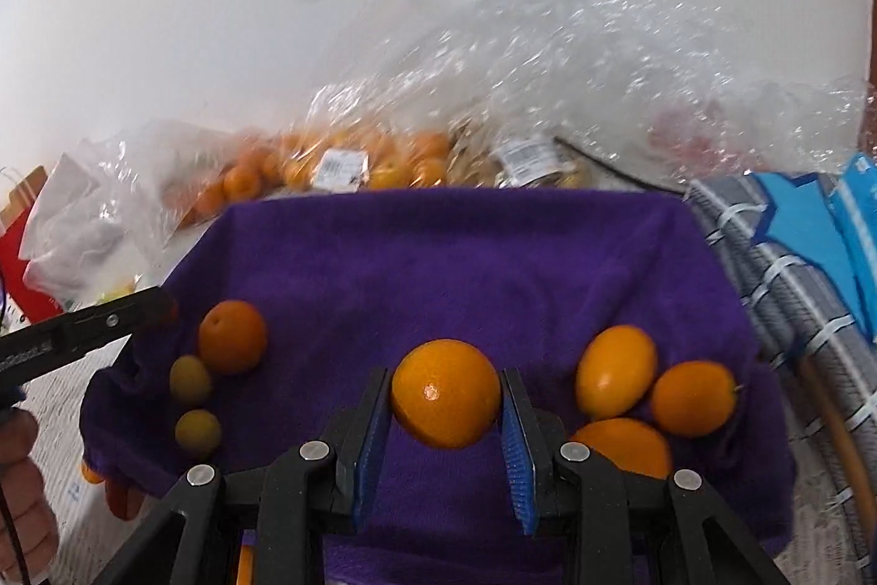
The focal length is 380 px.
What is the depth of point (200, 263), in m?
0.229
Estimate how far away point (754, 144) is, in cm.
23.5
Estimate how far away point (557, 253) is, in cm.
21.8
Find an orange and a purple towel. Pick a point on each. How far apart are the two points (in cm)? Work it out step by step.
Orange: at (445, 387), depth ≈ 9.8 cm
Purple towel: at (360, 278), depth ≈ 23.1 cm
Gap across the image ≈ 6.0 cm
Depth gap = 23.1 - 9.8 = 13.3 cm
Total distance = sqrt(gap across the image^2 + depth gap^2) = sqrt(6.0^2 + 13.3^2) = 14.6 cm
